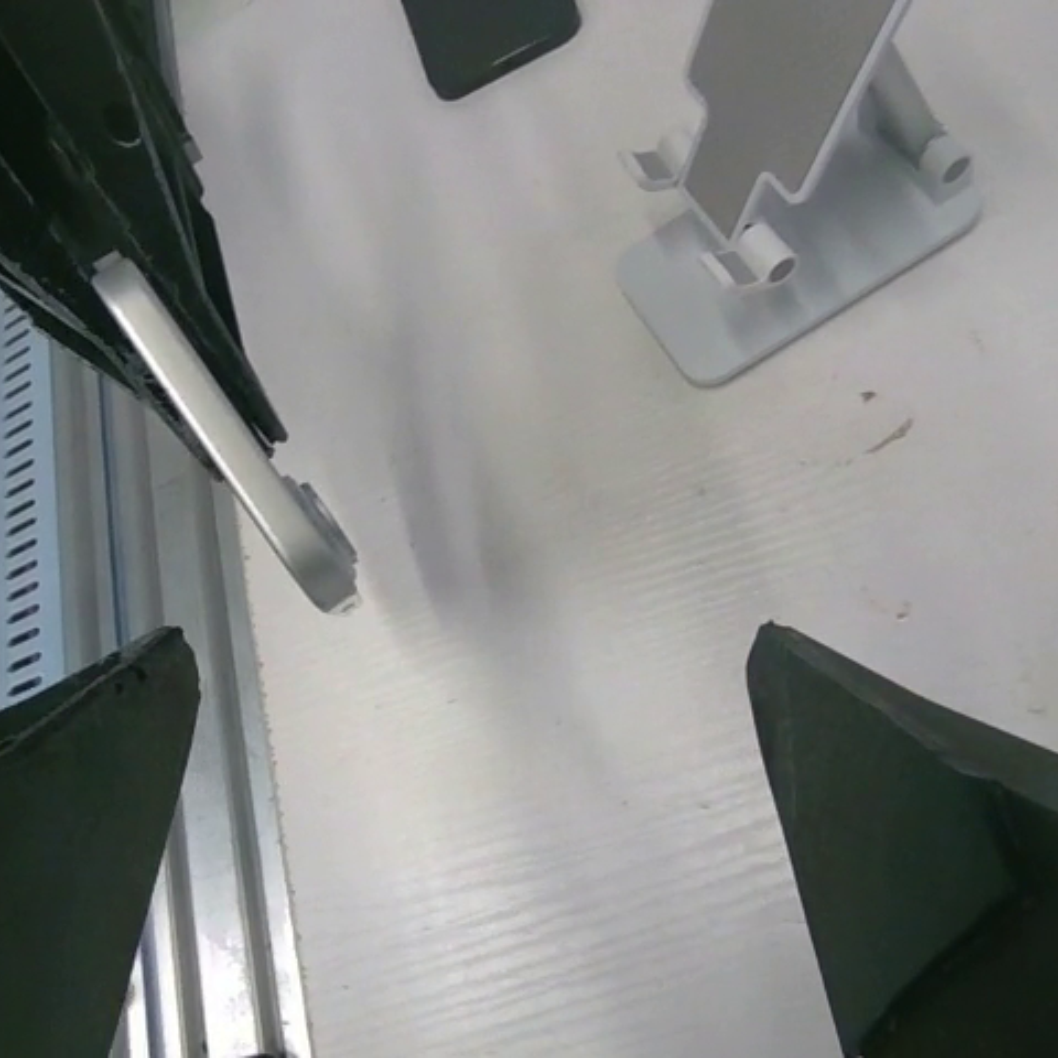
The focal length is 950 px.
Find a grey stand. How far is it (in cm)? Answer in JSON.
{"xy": [854, 219], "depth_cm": 32.4}
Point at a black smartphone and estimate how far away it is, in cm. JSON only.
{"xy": [463, 49], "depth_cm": 41.7}
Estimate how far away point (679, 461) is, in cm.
32.3
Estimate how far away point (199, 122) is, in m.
0.48
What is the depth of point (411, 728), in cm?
32.6
